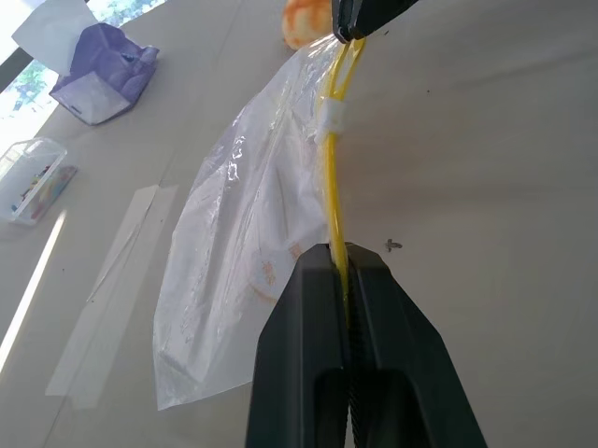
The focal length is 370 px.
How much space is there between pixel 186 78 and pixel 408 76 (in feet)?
0.944

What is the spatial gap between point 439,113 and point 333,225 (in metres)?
0.151

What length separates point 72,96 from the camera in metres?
0.452

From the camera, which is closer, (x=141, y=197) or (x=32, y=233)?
(x=141, y=197)

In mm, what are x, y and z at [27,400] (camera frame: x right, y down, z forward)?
(-183, 116, 246)

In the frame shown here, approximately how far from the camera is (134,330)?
232 millimetres

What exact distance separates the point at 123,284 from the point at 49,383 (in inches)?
3.10

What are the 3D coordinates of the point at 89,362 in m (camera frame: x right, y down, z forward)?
(-0.136, 0.087, 0.237)

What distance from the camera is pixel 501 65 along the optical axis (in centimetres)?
20.2

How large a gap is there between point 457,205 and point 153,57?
0.476 metres

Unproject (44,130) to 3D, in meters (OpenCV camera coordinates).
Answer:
(-0.428, -0.166, 0.609)

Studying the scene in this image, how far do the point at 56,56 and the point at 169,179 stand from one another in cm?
25.9

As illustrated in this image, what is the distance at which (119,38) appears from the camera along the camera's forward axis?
463mm

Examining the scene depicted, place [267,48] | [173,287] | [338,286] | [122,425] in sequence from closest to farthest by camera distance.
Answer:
[338,286]
[122,425]
[173,287]
[267,48]

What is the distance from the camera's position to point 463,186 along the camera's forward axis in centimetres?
17.4

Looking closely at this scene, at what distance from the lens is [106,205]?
1.143 feet

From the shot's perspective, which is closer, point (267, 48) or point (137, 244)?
point (137, 244)

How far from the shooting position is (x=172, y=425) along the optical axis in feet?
0.583

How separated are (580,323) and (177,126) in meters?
0.353

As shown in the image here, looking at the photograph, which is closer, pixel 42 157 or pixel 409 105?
pixel 409 105

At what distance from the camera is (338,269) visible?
0.081 metres

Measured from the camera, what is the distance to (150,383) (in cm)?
20.0

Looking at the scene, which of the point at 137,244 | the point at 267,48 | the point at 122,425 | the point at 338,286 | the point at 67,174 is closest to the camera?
the point at 338,286
